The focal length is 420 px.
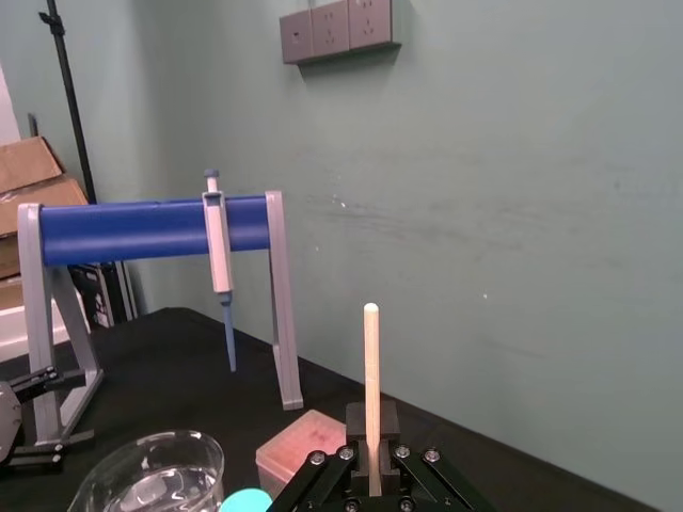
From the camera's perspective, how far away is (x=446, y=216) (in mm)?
753

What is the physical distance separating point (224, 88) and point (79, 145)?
1.248 feet

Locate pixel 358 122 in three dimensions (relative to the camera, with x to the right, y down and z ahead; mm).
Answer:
(24, -276, 824)

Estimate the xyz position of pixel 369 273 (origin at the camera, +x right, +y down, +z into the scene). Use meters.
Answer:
(0.051, 0.023, 0.900)

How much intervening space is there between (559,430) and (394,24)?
0.75m

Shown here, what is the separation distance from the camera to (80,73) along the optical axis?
154.4 centimetres

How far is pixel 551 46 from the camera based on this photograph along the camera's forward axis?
59.0 cm

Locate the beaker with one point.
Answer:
[181,440]

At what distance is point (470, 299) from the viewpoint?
76.4 centimetres

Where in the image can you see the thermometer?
(370, 374)

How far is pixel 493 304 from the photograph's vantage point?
737mm

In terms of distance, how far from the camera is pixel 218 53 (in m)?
1.03

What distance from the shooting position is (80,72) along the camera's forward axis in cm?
154.1

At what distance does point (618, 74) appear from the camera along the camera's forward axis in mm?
549

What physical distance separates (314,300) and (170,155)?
675mm

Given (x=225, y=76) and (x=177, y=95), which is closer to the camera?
(x=225, y=76)

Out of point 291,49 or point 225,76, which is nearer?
point 291,49

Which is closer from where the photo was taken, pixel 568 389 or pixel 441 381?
pixel 568 389

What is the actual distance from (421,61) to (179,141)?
2.647 feet
